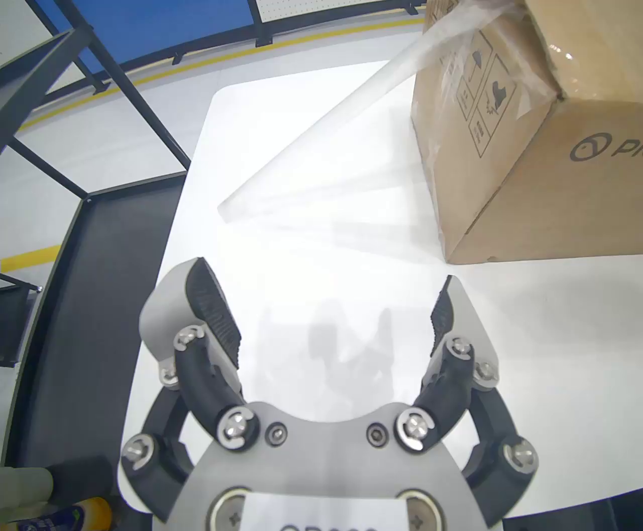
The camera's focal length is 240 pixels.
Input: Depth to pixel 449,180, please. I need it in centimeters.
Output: Depth: 21 centimeters.
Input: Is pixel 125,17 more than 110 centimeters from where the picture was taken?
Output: yes
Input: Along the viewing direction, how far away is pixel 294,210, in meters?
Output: Close to 0.29 meters.
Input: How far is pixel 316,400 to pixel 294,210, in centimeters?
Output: roughly 21 centimeters
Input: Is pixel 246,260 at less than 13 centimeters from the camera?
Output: no
